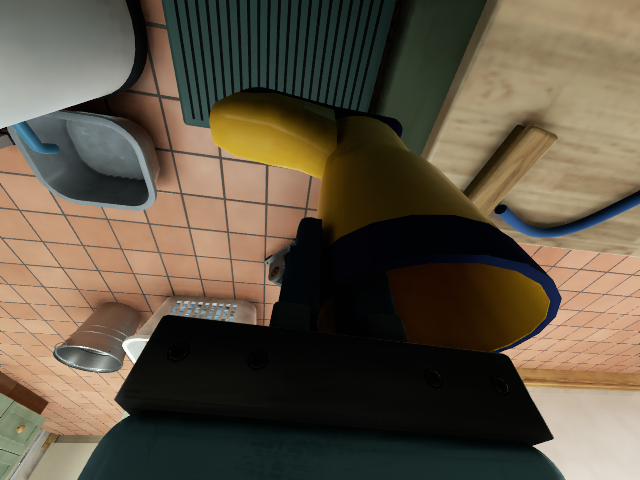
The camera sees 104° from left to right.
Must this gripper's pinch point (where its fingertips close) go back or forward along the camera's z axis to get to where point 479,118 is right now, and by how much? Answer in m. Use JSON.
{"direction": "forward", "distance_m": 0.185}

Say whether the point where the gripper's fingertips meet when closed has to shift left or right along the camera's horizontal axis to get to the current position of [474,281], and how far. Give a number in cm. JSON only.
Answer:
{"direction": "right", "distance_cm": 8.4}

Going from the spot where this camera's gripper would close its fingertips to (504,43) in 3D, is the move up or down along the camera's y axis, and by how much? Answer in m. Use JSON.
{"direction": "up", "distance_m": 0.217}

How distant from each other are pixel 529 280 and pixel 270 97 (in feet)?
0.791

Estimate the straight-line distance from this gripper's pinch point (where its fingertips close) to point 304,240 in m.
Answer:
0.030

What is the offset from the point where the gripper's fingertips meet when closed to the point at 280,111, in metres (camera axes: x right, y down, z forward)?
(-0.040, -0.121, 0.093)

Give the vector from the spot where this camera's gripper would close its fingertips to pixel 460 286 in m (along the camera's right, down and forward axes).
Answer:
(0.079, 0.023, 0.017)

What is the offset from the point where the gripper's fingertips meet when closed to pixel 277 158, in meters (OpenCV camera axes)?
(-0.046, -0.084, 0.111)

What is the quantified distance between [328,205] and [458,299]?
0.308 feet

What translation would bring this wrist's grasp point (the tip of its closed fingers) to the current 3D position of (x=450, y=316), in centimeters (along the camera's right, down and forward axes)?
(7.0, 3.9, 1.1)

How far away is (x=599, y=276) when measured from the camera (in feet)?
4.106

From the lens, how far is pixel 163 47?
24.84 inches

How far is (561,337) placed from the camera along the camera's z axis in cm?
165.1

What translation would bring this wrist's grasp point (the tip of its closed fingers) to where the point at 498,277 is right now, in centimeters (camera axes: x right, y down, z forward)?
(8.7, 1.4, -0.4)

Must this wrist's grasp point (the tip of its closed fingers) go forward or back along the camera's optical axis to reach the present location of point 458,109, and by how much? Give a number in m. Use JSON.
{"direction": "forward", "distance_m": 0.177}

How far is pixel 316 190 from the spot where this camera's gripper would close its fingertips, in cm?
79.4

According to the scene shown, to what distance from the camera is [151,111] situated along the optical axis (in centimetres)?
72.5

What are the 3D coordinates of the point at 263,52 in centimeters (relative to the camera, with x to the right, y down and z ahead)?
(-12.3, -40.7, 53.9)

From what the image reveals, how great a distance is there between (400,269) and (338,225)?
0.280ft

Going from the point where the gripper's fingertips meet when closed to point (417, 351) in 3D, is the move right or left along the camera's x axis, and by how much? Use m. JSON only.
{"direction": "right", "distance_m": 0.021}
